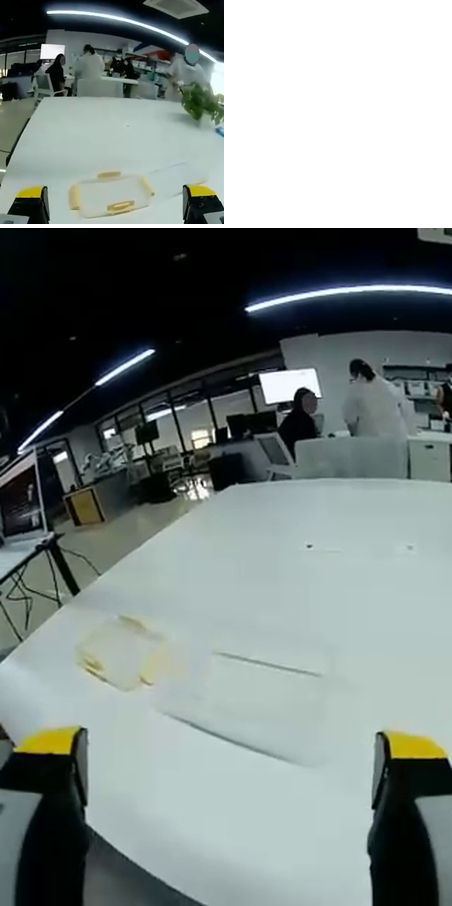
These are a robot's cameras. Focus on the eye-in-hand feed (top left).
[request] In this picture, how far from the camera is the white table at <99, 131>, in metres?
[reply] That's 0.573m.
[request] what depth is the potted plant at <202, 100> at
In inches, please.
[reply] It's roughly 28.3in from the lens.
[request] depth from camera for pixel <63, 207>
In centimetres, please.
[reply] Approximately 21.8cm.
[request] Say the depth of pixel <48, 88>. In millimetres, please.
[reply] I'd estimate 2001mm.
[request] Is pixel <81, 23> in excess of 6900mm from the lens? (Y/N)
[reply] N.
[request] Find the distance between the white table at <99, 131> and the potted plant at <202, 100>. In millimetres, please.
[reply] That's roughly 679mm.
